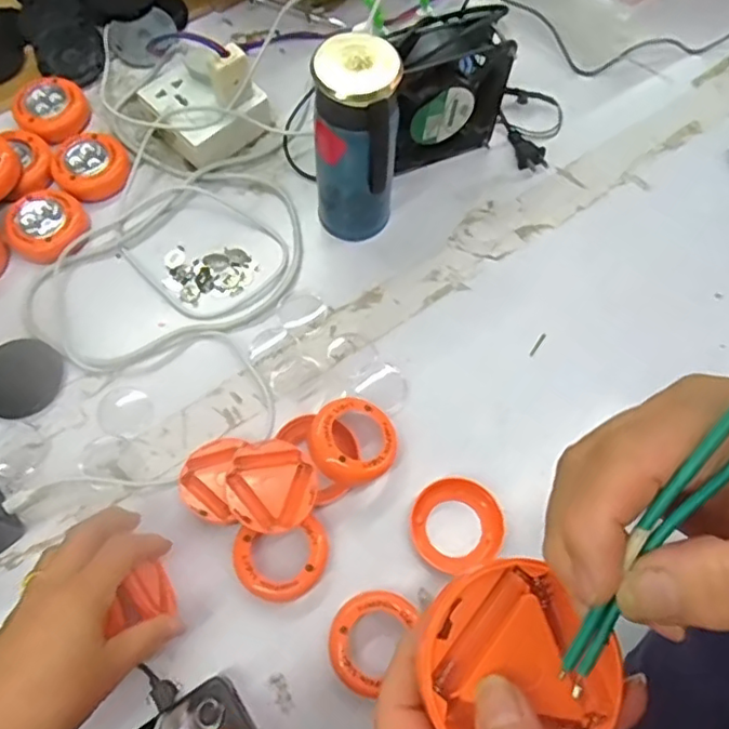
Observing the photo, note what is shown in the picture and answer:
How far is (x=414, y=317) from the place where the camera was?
54.2cm

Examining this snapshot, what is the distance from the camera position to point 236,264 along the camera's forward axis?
55.5cm

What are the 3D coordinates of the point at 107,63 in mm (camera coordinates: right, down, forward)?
(-256, -300, 633)

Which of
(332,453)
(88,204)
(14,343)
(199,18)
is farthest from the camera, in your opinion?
(199,18)

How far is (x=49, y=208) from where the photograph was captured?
21.72 inches

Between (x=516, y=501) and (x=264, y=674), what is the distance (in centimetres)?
22.0

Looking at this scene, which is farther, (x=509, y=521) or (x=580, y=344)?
(x=580, y=344)

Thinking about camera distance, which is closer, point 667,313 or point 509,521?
point 509,521

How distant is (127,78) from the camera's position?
637mm

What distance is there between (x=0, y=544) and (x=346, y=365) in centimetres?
29.0

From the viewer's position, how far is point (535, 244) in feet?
1.879

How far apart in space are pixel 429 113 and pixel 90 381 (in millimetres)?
358

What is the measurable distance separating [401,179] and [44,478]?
396 mm

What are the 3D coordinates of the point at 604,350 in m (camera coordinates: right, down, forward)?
(0.203, -0.011, 0.538)

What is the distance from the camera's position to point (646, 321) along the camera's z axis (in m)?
0.550

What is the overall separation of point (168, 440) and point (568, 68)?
0.529 m

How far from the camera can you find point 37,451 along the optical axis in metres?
0.492

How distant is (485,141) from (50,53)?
43.9cm

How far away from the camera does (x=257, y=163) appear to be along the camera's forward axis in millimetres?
592

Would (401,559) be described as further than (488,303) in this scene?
No

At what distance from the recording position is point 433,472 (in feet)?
1.613

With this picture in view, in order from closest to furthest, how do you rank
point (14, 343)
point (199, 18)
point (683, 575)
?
point (683, 575) < point (14, 343) < point (199, 18)

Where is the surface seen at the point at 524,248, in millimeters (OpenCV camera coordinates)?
(144, -105, 572)
